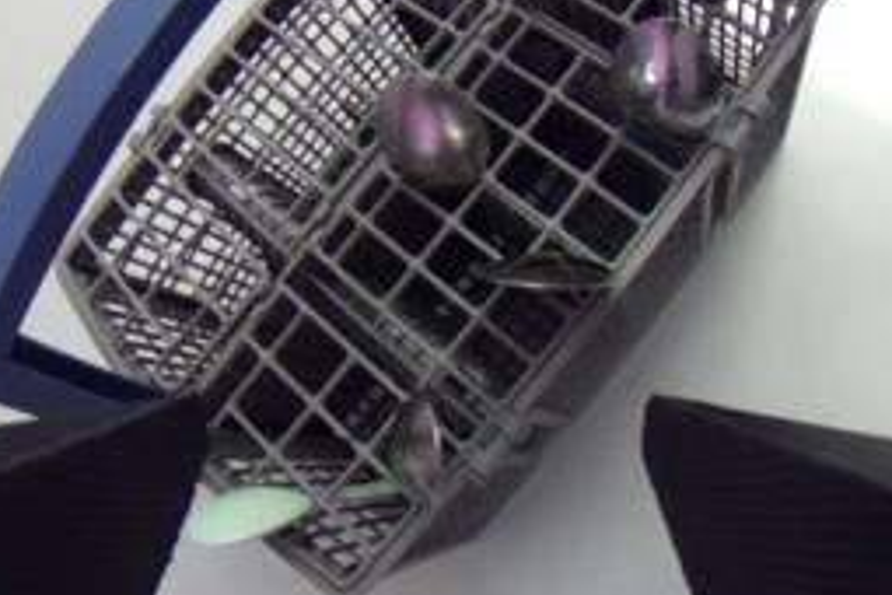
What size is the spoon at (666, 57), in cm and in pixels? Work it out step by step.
Real size ≈ 2.6 cm
Edge pixels: (666, 19), (666, 124)
Apparent size = 124 - 19 = 105 px
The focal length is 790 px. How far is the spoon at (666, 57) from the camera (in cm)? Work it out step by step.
Distance from the camera = focal length * real size / apparent size = 790 * 2.6 / 105 = 19.6 cm
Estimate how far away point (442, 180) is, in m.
0.20
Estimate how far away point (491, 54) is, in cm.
21.5
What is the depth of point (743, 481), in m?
0.08
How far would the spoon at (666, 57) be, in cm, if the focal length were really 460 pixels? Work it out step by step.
Distance from the camera = focal length * real size / apparent size = 460 * 2.6 / 105 = 11.4 cm
